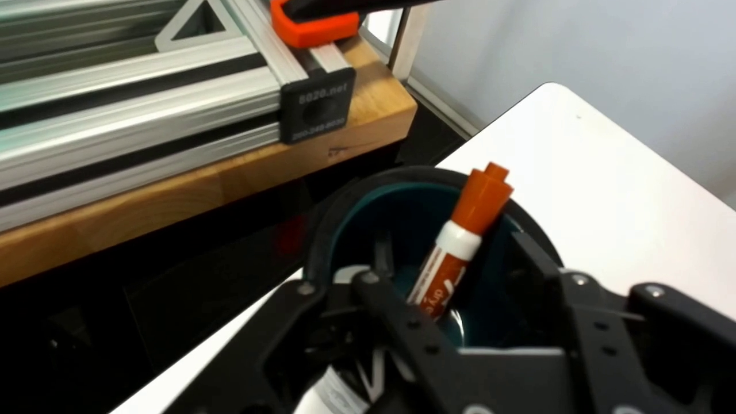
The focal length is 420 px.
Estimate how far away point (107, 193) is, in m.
0.177
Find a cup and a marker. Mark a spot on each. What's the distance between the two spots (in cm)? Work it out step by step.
Cup: at (322, 241), depth ~ 15.4 cm
Marker: at (440, 276), depth ~ 16.7 cm
Difference across the image ~ 4.8 cm
Depth difference = 16.7 - 15.4 = 1.3 cm
Distance = sqrt(difference across the image**2 + depth difference**2) = sqrt(4.8**2 + 1.3**2) = 5.0 cm
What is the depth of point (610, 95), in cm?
102.7
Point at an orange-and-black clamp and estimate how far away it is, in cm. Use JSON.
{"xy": [314, 26], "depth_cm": 19.5}
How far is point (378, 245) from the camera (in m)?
0.150
